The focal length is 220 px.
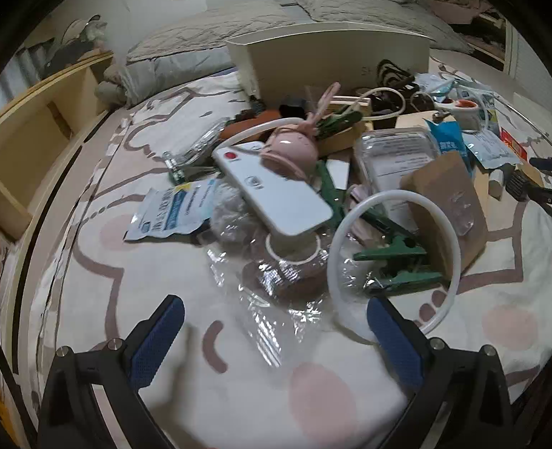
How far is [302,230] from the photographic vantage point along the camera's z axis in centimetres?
11.6

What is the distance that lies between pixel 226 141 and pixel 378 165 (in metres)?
0.106

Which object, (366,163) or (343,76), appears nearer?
(366,163)

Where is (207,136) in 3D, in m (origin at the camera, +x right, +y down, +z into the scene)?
(-0.070, -0.091, 0.207)

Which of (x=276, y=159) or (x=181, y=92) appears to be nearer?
(x=276, y=159)

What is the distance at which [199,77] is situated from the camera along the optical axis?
631 millimetres

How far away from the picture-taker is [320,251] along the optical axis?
11.8 centimetres

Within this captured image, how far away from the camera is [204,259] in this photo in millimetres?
147

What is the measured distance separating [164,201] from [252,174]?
10.9 centimetres

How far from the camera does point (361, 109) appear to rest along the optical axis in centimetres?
18.2

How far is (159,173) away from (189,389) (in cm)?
22.9

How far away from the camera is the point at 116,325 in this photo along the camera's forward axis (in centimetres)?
11.6

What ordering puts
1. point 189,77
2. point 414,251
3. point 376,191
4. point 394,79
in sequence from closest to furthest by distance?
1. point 414,251
2. point 376,191
3. point 394,79
4. point 189,77

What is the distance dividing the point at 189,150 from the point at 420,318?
238mm

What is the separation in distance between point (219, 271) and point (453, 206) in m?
0.159

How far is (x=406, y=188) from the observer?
0.117 meters

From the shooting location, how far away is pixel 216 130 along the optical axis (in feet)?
0.686

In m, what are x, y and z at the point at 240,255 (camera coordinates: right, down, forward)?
(-0.024, 0.021, 0.146)

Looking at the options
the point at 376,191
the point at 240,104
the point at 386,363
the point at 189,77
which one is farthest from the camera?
the point at 189,77

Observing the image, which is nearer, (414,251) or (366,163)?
(414,251)

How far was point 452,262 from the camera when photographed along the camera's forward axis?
0.102m

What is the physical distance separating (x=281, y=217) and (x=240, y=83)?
39.8 centimetres

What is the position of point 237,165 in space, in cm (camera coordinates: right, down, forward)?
(-2.4, -3.8, 13.5)
